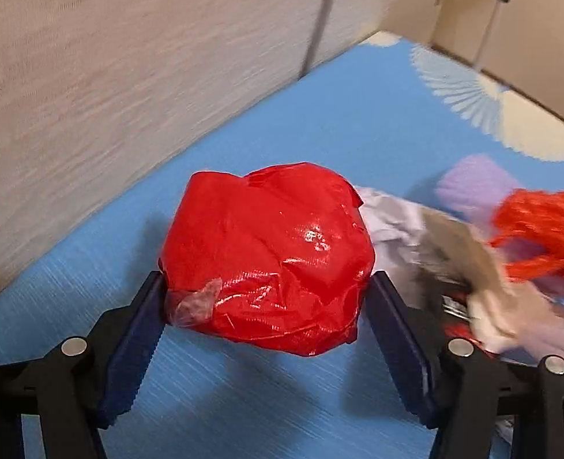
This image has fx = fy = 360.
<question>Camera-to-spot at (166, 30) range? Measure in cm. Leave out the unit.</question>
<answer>14.5</answer>
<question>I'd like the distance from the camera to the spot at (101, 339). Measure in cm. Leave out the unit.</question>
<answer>7.7</answer>
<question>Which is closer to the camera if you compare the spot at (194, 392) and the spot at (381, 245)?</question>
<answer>spot at (194, 392)</answer>
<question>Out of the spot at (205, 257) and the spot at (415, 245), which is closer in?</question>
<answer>spot at (205, 257)</answer>
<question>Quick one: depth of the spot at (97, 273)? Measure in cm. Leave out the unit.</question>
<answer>15.9</answer>
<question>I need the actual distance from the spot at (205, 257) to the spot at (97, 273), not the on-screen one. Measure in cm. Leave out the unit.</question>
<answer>8.9</answer>
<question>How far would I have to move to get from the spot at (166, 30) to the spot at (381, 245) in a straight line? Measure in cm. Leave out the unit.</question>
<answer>15.4</answer>
